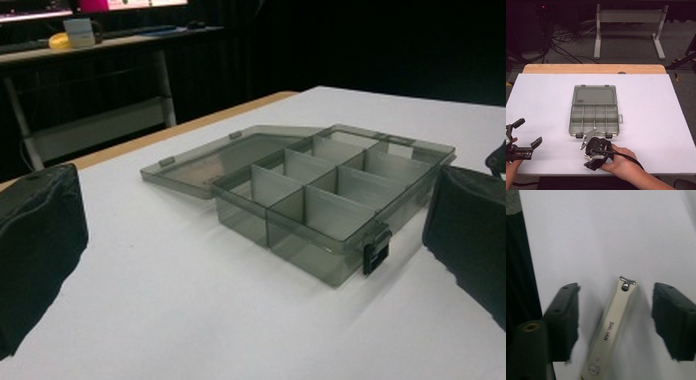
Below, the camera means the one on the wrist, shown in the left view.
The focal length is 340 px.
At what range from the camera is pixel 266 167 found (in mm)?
346

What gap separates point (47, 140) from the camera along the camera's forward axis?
61.02 inches

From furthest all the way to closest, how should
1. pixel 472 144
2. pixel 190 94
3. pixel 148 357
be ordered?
pixel 190 94, pixel 472 144, pixel 148 357

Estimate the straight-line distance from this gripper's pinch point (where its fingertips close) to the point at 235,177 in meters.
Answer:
0.21

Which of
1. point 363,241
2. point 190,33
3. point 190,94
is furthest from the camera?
point 190,94

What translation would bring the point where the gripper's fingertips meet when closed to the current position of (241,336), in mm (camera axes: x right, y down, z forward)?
(-10, 87, 96)

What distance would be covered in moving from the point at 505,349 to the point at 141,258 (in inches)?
9.63

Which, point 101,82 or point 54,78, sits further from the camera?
point 101,82

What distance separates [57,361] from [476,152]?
48.0 centimetres

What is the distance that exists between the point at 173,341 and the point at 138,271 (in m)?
0.07

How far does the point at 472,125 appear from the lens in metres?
0.52

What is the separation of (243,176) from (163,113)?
1745 mm

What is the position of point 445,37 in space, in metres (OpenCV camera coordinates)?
(0.445, -0.355, 0.823)

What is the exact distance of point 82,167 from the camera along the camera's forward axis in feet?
1.59

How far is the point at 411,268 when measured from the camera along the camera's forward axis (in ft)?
0.83

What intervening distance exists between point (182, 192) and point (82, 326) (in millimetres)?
164

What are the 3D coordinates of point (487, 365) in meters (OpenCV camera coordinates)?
(0.123, 0.092, 0.188)

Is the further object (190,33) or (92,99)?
(92,99)

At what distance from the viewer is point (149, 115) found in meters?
1.90

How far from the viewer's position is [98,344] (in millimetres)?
204

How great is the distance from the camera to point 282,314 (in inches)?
8.72

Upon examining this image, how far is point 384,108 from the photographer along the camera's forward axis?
621mm

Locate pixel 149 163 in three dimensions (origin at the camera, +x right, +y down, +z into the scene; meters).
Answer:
(-0.137, -0.034, 0.444)

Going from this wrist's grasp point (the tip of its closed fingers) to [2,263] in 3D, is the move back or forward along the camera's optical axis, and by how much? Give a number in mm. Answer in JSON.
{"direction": "back", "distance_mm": 51}

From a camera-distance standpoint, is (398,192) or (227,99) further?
(227,99)

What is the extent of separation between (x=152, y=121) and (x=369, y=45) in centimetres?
129.0

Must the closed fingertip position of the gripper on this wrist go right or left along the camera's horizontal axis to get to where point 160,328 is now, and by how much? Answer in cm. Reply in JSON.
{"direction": "left", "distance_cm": 6.1}
